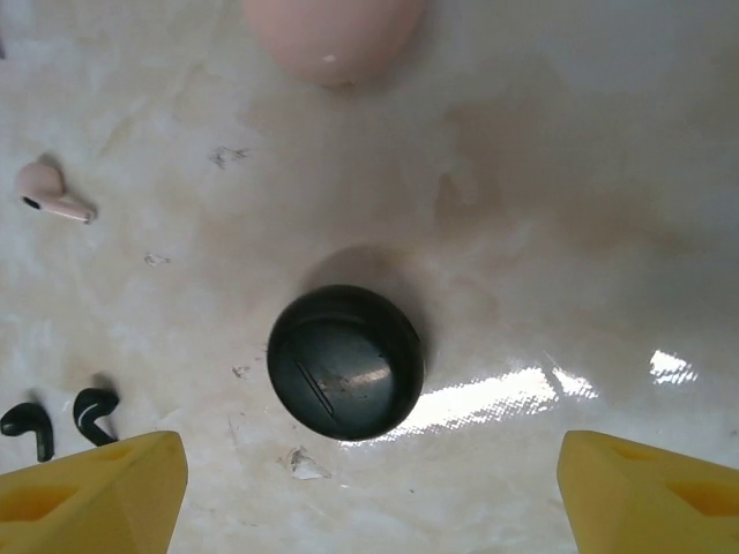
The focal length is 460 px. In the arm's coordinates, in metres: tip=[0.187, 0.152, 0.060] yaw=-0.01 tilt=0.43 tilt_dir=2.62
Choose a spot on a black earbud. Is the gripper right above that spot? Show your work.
Black earbud: pixel (29, 416)
Going straight down, the gripper lands at: (423, 373)
Offset right in the picture ≈ -0.192 m
Offset up in the picture ≈ -0.057 m
Picture right, in the arm's axes = (cos(yaw), sin(yaw)) = (cos(-0.01), sin(-0.01)) = (1.000, -0.010)
Picture up, in the arm's axes = (-sin(yaw), cos(yaw)) = (0.010, 1.000)
Move = offset right * picture right + offset up * picture up = -0.192 * (1.000, -0.010) + (-0.057) * (0.010, 1.000) = (-0.193, -0.055) m
New position = tip + move = (0.187, 0.152) + (-0.193, -0.055) = (-0.006, 0.097) m
Length of the move = sqrt((-0.193)^2 + (-0.055)^2) = 0.201 m
Lined up (within 0.02 m)? 0.201 >= 0.02, so no
